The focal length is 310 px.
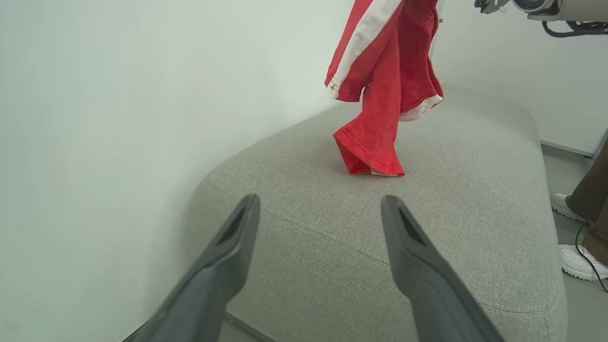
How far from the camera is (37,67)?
1.044 ft

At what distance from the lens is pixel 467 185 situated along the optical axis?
45.4 centimetres

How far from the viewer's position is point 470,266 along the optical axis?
33.4 centimetres

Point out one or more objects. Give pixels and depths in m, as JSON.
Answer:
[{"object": "grey seat", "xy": [478, 234], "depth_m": 0.365}]

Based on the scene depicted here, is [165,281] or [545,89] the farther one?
[545,89]

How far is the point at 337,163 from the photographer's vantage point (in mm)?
488

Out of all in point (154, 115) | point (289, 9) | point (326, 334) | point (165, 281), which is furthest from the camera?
point (289, 9)

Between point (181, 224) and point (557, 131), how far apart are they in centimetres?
176.8

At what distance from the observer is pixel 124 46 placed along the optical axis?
0.39 meters

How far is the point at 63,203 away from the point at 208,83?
26.8 centimetres

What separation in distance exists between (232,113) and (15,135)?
316mm

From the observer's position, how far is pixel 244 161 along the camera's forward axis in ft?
1.68

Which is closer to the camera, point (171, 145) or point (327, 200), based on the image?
point (327, 200)

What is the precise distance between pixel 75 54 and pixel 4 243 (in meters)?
0.22

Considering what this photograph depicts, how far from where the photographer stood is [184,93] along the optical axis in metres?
0.48

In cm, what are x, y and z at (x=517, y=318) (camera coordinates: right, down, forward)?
(22.8, 15.7, 29.6)

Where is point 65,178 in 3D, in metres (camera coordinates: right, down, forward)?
(-0.286, 0.009, 0.370)

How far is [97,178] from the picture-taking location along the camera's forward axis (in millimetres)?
402
